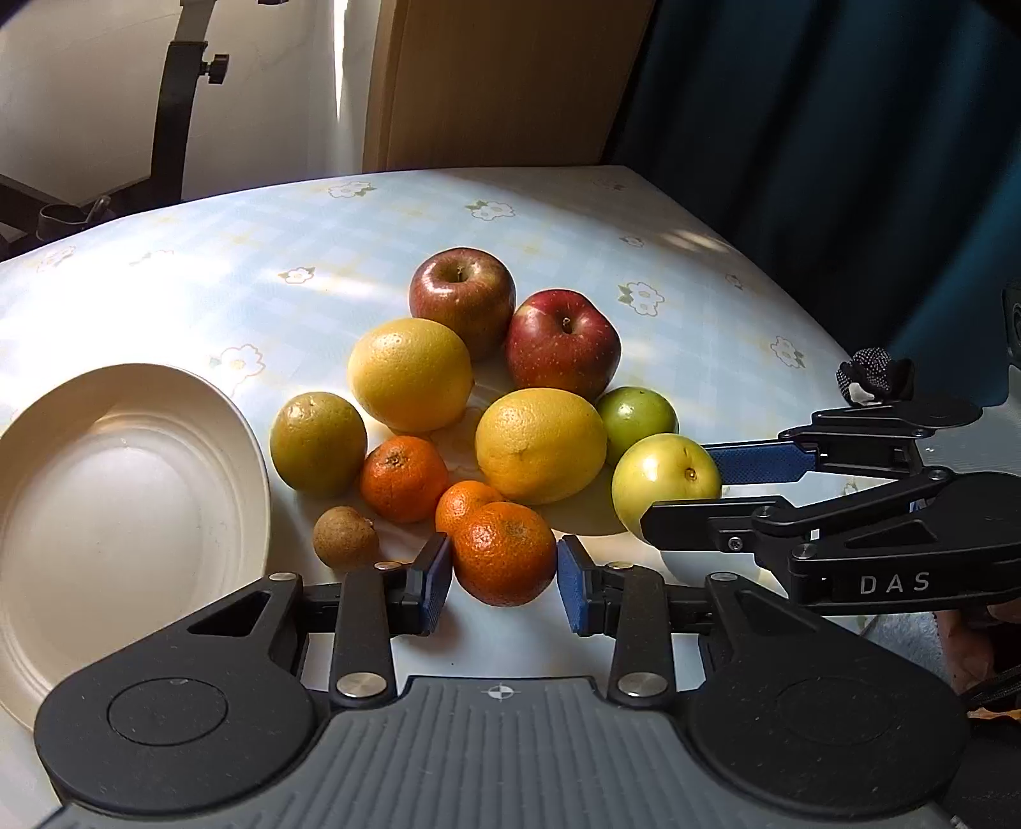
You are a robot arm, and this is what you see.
Quick one: is the orange at (402, 484) under 2 centimetres wide?
[1] Yes
[2] No
-> [2]
Give me the depth of the plate.
[1] 10.7 centimetres
[2] 18.5 centimetres
[3] 31.9 centimetres
-> [2]
For this image, determine the depth of the tangerine at (466, 496).
[1] 40.5 centimetres
[2] 19.6 centimetres
-> [2]
Camera-to-orange at (402, 484) range?
[1] 19.5 centimetres
[2] 9.4 centimetres
[3] 4.5 centimetres
[4] 40.5 centimetres
-> [1]
